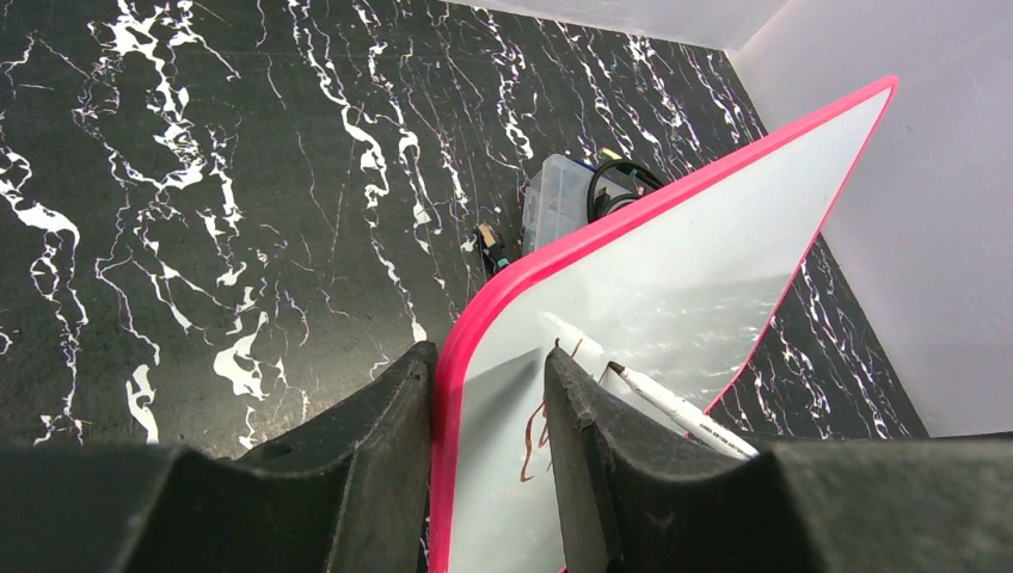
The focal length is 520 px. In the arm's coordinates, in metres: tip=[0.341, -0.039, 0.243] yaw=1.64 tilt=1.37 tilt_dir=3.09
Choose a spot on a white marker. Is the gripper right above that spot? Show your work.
White marker: at (683, 412)
Going straight down, the gripper lands at: (488, 353)
Gap right in the image ≈ 0.097 m
Gap up in the image ≈ -0.004 m
Image right, in the arm's axes = (cos(yaw), sin(yaw)) = (cos(1.64), sin(1.64)) = (-0.069, 0.998)
Image up, in the arm's axes = (-sin(yaw), cos(yaw)) = (-0.998, -0.069)
Move = gap right × image right + gap up × image up = 0.097 × (-0.069, 0.998) + (-0.004) × (-0.998, -0.069) = (-0.003, 0.097) m
New position = tip + move = (0.341, -0.039) + (-0.003, 0.097) = (0.338, 0.058) m
Distance to move = √((-0.003)² + 0.097²) = 0.097 m
Lined up (within 0.02 m)? 0.097 ≥ 0.02, so no
